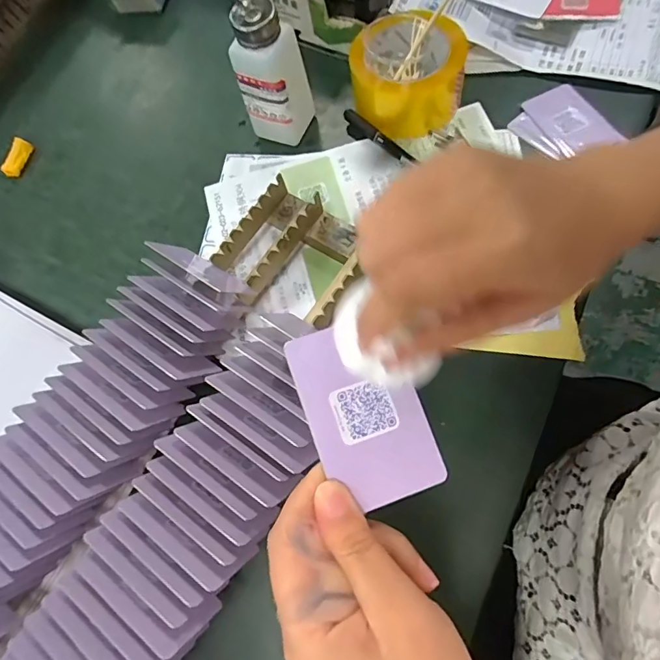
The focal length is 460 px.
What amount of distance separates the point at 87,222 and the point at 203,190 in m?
0.127

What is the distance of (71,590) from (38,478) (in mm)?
78

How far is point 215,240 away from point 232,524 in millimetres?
275

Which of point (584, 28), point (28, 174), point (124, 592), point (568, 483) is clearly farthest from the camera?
point (28, 174)

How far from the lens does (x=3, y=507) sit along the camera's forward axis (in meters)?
0.307

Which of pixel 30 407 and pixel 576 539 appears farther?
pixel 576 539

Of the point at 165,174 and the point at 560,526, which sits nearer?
the point at 560,526

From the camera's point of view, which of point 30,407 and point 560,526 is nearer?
point 30,407

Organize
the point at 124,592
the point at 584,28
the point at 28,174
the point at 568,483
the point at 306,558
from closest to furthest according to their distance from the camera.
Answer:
the point at 306,558 → the point at 124,592 → the point at 568,483 → the point at 584,28 → the point at 28,174

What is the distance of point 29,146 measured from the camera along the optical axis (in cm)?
52.9

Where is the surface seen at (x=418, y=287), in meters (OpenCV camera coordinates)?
(0.032, -0.015, 0.168)

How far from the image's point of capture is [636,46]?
454mm

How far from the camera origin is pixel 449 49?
437 mm

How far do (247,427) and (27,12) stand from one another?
0.617 metres

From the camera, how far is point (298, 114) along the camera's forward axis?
45.2cm

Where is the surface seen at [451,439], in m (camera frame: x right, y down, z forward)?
(0.096, 0.086, 0.364)

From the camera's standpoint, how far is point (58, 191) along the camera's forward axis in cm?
50.3

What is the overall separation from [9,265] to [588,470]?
588 mm

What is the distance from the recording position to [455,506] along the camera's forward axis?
0.346 meters

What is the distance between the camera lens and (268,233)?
0.455 m

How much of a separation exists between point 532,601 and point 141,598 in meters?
0.316

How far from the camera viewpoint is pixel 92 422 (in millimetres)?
325

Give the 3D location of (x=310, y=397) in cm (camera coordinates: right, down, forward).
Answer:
(-0.9, 3.2, 21.9)
